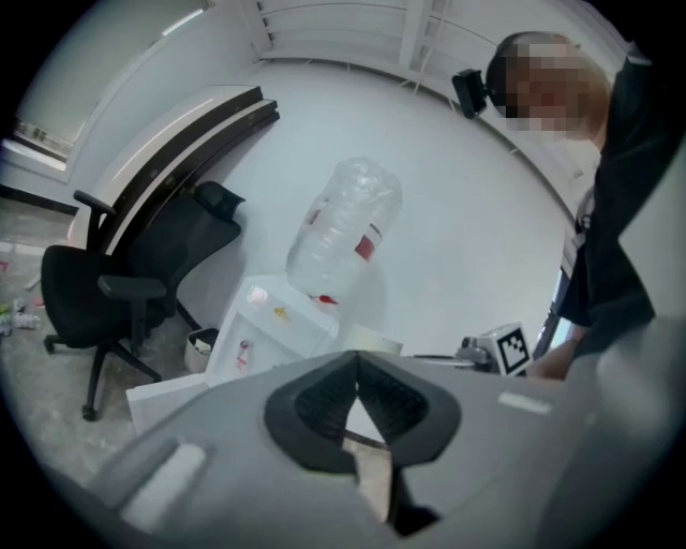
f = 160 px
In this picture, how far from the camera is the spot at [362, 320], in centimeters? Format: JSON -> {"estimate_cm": 83.2}
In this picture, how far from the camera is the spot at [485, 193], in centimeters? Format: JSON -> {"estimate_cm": 86.5}
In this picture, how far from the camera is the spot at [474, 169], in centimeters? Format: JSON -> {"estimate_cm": 87.5}
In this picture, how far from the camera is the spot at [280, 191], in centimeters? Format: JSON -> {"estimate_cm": 88.6}
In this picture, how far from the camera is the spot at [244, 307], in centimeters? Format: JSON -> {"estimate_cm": 38.1}
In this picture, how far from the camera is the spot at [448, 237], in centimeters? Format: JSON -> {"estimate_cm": 85.3}
